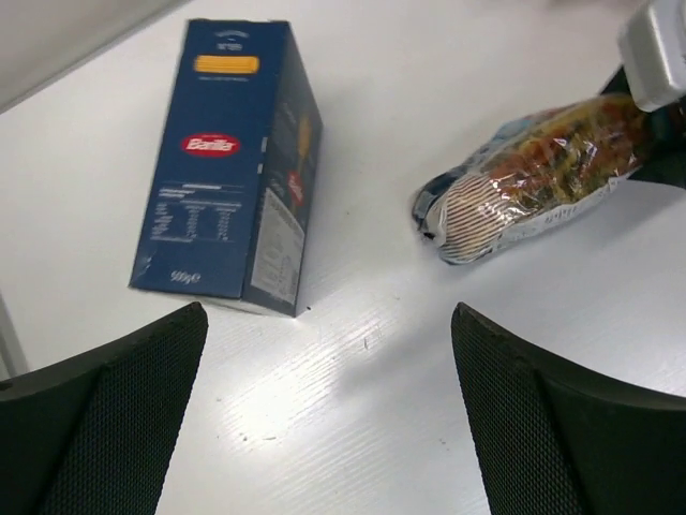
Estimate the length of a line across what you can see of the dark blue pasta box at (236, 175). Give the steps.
Real size ≈ 19.4 cm
Edges: (212, 301), (267, 23)
Size in the image = √((267 - 212)² + (301 - 23)²) = 283 px
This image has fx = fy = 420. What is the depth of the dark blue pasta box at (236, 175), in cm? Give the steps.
Depth = focal length · real size / size in the image = 420 · 19.4 / 283 = 28.8 cm
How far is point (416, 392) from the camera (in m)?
0.36
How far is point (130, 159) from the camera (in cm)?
43.9
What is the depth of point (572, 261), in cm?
36.8
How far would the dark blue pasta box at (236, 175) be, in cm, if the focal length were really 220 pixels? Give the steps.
Depth = focal length · real size / size in the image = 220 · 19.4 / 283 = 15.1 cm
